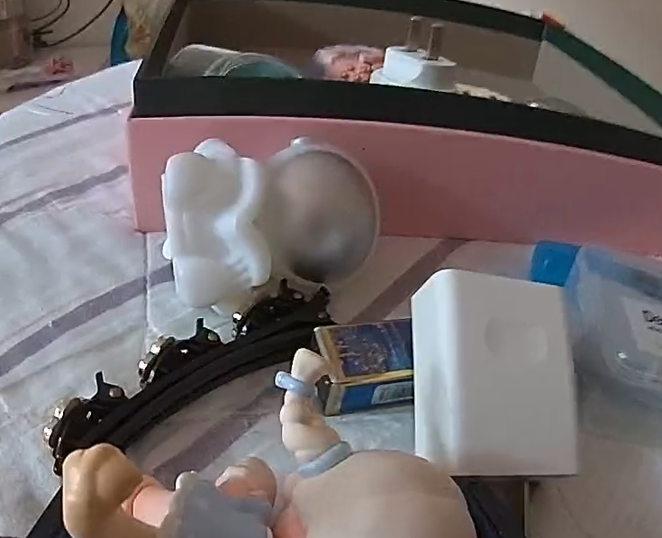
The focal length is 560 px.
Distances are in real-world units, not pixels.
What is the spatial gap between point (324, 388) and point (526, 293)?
5.7 cm

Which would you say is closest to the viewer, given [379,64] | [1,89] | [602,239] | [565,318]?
[565,318]

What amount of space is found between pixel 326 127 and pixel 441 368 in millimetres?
94

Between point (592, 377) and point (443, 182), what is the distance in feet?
0.286

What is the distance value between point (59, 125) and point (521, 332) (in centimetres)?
23.6

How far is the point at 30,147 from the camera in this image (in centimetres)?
23.0

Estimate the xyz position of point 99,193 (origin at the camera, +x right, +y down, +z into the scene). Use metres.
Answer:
(-0.090, -0.032, 0.206)

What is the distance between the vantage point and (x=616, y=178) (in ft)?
0.685

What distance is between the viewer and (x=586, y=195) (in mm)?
212

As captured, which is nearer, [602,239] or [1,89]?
[602,239]

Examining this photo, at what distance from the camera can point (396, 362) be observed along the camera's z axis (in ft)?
0.468

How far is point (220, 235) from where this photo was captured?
14.3 centimetres

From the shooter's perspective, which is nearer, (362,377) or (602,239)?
(362,377)

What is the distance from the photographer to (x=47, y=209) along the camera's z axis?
193mm

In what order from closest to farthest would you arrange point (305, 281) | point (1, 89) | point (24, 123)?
1. point (305, 281)
2. point (24, 123)
3. point (1, 89)

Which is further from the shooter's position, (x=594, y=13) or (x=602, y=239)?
(x=594, y=13)

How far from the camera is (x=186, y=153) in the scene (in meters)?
0.142

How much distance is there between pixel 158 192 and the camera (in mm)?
184

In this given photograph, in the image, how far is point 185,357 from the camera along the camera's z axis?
13.5 centimetres

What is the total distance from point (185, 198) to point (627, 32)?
1.662m

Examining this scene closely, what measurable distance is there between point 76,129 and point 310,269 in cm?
16.1

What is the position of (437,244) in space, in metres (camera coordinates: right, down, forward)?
(0.041, -0.010, 0.211)

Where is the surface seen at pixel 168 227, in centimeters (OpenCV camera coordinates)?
(-4.4, -1.2, 14.6)
